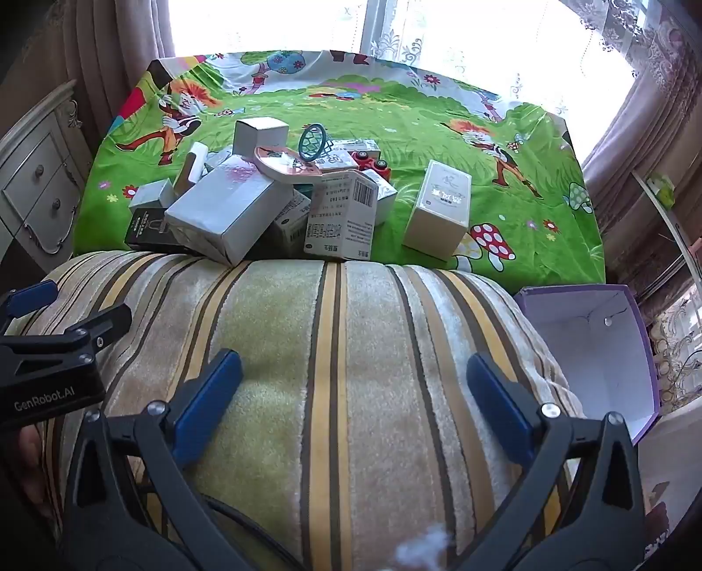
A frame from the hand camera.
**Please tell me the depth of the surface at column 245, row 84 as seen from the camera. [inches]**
19.2 in

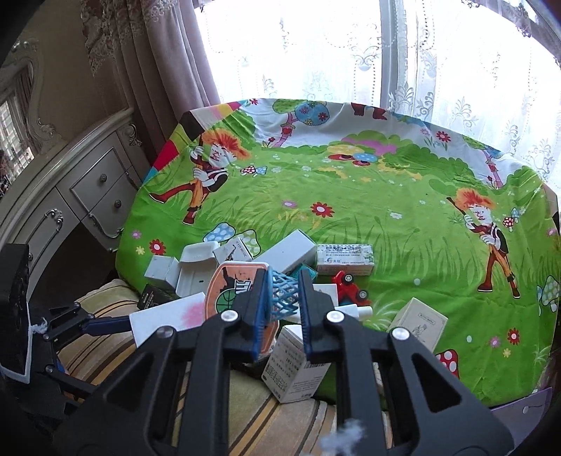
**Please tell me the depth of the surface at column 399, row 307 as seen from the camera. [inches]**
8.8 in

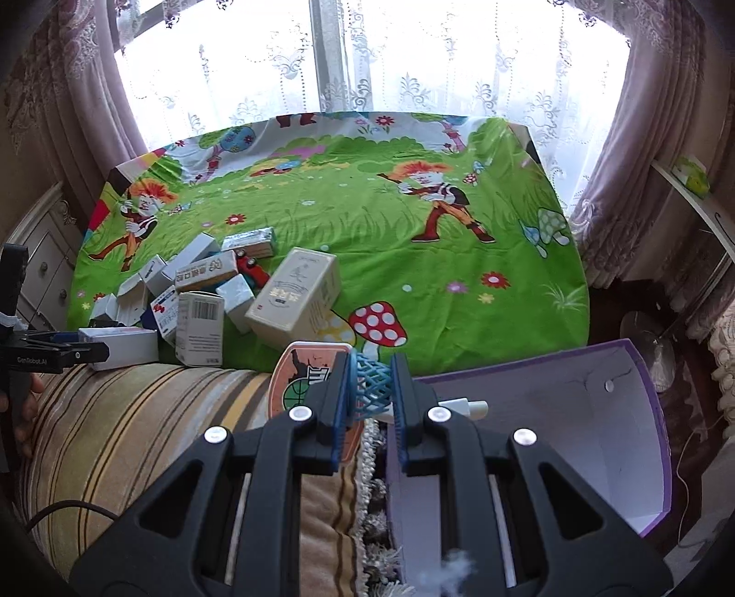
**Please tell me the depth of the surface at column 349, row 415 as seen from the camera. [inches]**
4.0 in

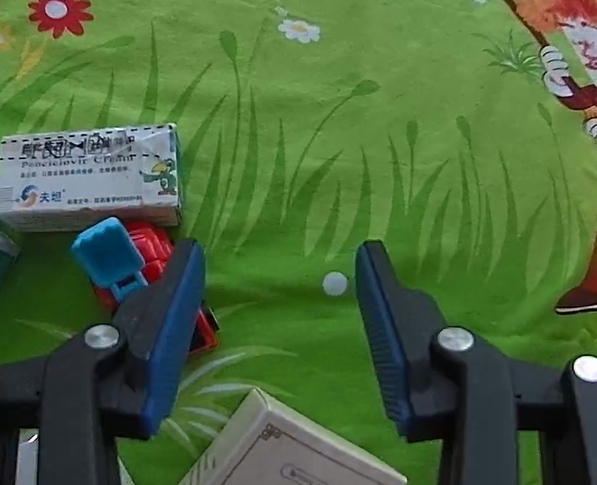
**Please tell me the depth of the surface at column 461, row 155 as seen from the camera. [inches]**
8.4 in

